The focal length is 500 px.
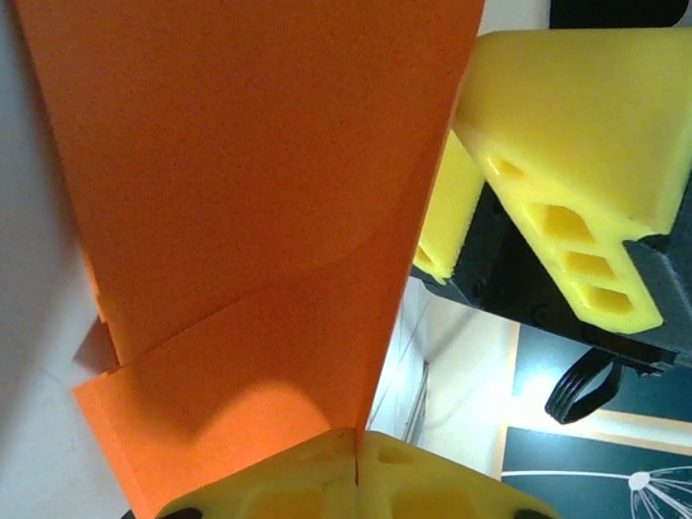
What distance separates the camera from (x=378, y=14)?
0.080 meters

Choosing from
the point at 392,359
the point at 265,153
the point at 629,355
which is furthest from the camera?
the point at 392,359

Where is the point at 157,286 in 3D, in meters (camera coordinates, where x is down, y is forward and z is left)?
(0.005, 0.084, 0.032)

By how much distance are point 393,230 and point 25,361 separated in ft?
0.209

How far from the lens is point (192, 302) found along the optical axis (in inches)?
3.53

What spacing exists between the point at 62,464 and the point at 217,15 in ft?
0.241

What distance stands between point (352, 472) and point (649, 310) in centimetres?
6.0

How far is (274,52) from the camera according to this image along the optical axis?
0.259 feet

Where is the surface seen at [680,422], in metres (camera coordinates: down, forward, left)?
(0.188, 0.567, -0.385)

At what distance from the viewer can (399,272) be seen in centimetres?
9.6

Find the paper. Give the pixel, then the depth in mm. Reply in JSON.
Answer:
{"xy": [256, 196], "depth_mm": 88}

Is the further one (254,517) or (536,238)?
(536,238)

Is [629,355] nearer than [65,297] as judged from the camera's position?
No

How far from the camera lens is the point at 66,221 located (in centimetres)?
7.3

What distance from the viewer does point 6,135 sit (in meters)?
0.065

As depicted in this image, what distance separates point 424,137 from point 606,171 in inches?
1.15

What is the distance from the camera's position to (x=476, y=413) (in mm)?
662

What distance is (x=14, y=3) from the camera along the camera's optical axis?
0.064 m
